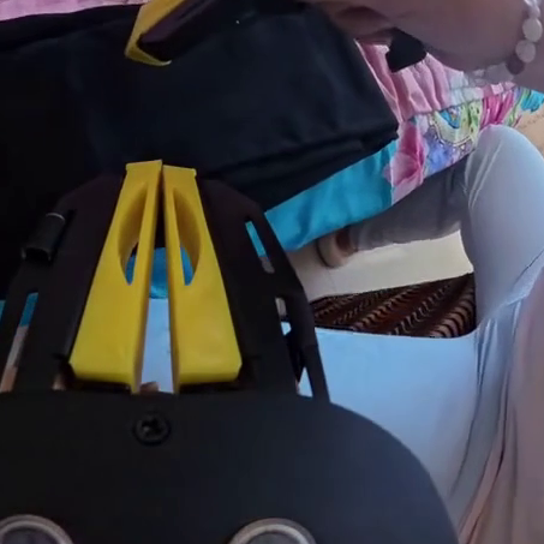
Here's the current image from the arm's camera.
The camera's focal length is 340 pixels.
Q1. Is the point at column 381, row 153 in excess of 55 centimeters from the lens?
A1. no

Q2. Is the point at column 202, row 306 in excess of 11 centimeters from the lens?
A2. no

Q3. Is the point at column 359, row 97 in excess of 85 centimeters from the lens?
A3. no

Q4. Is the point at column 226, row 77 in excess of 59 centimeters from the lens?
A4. no

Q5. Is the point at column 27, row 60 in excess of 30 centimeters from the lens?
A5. no

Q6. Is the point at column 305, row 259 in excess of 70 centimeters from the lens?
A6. yes

